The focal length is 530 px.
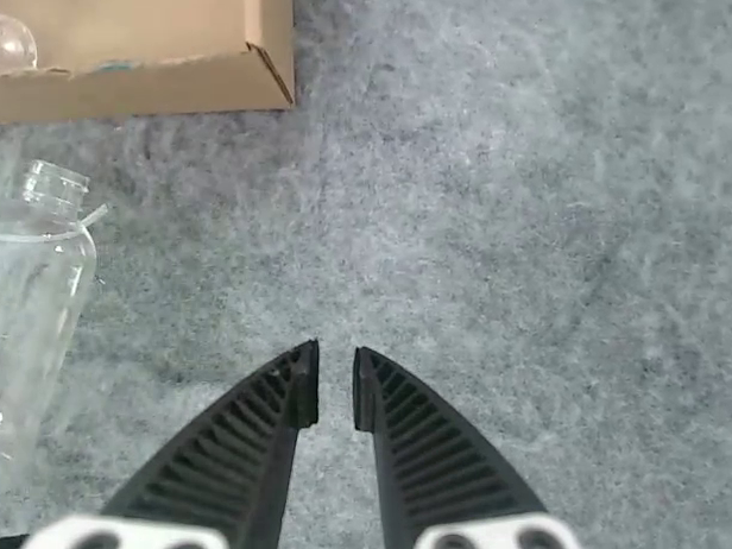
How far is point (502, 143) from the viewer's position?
0.191m

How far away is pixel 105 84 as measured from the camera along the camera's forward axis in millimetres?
171

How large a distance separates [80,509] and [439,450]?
174 mm

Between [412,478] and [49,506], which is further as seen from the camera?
[49,506]

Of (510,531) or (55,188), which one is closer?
(510,531)

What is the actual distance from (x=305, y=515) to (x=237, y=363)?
6.1 centimetres

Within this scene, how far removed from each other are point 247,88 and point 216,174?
39mm

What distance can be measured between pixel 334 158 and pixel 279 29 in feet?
0.152

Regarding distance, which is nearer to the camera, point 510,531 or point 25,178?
point 510,531

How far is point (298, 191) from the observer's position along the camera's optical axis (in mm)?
198

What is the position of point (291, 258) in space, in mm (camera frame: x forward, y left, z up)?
(198, 27, 6)

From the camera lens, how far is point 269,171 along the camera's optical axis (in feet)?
0.654

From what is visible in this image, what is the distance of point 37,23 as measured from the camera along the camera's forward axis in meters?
0.209

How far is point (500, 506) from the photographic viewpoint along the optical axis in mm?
84

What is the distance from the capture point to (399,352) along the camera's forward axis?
194 millimetres

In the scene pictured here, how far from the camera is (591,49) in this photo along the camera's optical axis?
7.43 inches

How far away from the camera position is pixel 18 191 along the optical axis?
0.209 meters

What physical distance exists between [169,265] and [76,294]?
0.038 meters

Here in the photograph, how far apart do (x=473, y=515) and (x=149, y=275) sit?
0.160 metres

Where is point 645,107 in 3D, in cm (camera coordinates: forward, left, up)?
(18.7, -9.8, 5.8)

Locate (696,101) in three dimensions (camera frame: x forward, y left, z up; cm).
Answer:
(18.6, -11.6, 6.0)
